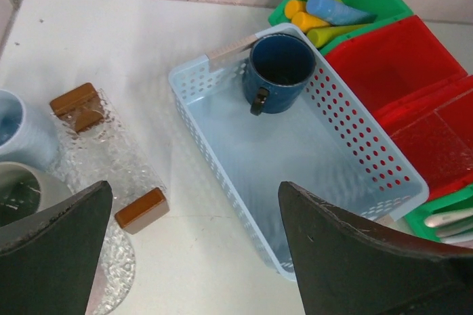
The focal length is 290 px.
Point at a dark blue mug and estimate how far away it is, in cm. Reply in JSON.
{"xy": [280, 68], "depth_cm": 45.4}
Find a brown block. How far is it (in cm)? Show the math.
Position in the image: (148, 208)
Opposite edges: (120, 226), (165, 197)
Size in the image = sqrt((165 - 120)**2 + (226 - 197)**2) = 54 px
Real size ~ 5.7 cm
Depth = focal length * real size / size in the image = 290 * 5.7 / 54 = 30.6 cm
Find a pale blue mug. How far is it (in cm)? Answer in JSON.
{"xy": [0, 130], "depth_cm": 41.7}
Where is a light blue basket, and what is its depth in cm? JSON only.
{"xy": [320, 145], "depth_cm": 44.2}
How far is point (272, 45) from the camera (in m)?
0.422
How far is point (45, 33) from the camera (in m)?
0.505
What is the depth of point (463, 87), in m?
0.396
